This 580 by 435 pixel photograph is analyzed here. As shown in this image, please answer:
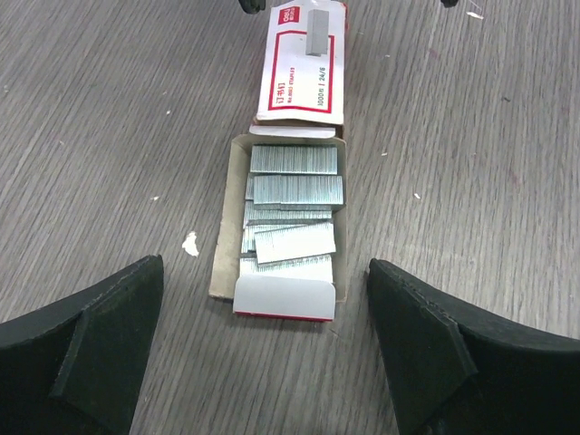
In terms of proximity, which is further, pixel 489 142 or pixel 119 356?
pixel 489 142

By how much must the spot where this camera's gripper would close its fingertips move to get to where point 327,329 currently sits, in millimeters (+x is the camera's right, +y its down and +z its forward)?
(23, 23, -2)

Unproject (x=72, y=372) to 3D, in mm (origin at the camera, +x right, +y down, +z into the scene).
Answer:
(-45, 32, 78)

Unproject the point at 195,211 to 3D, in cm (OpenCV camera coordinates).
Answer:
(-4.0, -0.3, 16.5)

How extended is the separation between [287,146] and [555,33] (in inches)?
6.13

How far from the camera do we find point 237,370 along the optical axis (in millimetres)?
141

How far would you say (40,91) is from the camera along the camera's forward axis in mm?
188

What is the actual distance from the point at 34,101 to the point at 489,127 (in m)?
0.217

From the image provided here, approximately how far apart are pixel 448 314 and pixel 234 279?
0.081 meters

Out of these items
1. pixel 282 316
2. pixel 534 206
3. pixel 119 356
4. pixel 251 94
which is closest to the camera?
pixel 119 356

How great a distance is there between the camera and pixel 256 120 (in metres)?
0.164

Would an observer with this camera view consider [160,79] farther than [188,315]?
Yes

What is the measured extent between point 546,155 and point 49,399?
20.0cm

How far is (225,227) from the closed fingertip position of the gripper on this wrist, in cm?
2.3

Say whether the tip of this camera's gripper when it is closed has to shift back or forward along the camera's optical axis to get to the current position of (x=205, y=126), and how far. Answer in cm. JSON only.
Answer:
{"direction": "forward", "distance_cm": 3.2}

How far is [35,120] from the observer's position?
0.596 ft

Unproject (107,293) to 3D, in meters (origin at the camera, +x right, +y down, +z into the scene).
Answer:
(-0.048, 0.020, 0.101)

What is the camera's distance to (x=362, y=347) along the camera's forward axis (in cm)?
14.5

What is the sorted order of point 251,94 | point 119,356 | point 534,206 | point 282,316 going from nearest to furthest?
point 119,356, point 282,316, point 534,206, point 251,94

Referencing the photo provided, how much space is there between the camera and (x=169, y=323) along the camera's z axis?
0.483 feet

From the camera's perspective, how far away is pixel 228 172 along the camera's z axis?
0.163m

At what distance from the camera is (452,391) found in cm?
8.3

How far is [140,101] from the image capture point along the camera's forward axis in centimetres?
18.6

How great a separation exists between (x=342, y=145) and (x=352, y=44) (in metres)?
0.067

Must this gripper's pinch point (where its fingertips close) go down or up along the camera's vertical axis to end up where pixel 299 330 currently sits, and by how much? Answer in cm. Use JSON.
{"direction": "down", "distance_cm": 2.4}

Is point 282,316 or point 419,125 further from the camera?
point 419,125

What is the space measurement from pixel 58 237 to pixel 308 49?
135mm
